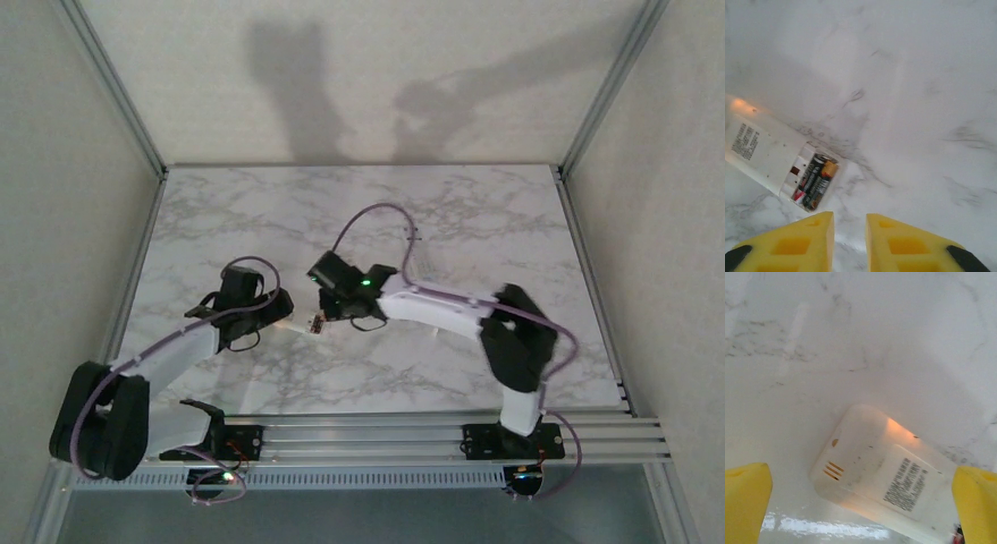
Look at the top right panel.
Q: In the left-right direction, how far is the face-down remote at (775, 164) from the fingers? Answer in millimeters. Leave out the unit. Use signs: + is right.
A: -61
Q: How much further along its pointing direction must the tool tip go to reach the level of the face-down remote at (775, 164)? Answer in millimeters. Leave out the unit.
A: 85
